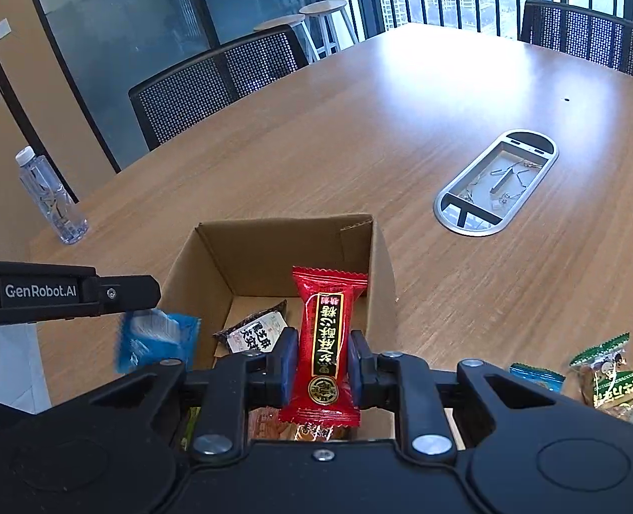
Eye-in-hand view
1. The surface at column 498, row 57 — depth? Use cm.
67.2
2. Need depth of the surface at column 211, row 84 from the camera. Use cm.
82.8
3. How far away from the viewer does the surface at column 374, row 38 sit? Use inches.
34.8
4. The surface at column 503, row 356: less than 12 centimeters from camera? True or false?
False.
